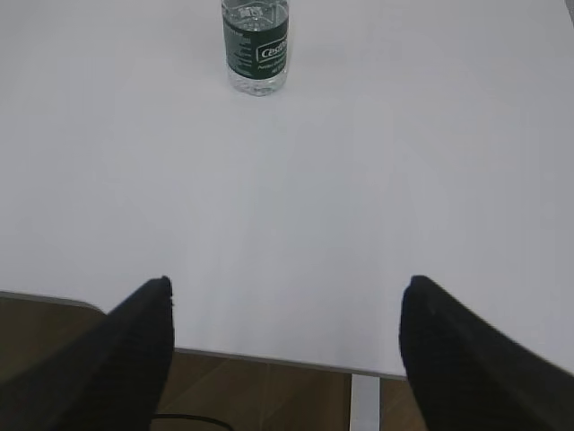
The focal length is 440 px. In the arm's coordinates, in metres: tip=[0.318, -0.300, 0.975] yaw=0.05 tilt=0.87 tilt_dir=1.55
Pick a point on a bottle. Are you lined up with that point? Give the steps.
Bottle: pixel (256, 43)
Where the gripper would land, going straight down: (256, 362)
Offset right in the picture ~ -0.005 m
Offset up in the picture ~ 0.253 m
Picture right, in the arm's axes = (cos(yaw), sin(yaw)) = (cos(0.05), sin(0.05)) = (0.999, 0.050)
Picture up, in the arm's axes = (-sin(yaw), cos(yaw)) = (-0.050, 0.999)
Move = offset right * picture right + offset up * picture up = -0.005 * (0.999, 0.050) + 0.253 * (-0.050, 0.999) = (-0.018, 0.252) m
Goal = tip + move = (0.318, -0.300) + (-0.018, 0.252) = (0.300, -0.048) m
Length of the move = sqrt((-0.018)**2 + 0.252**2) = 0.253 m
Lined up (within 0.02 m)? 0.253 >= 0.02, so no
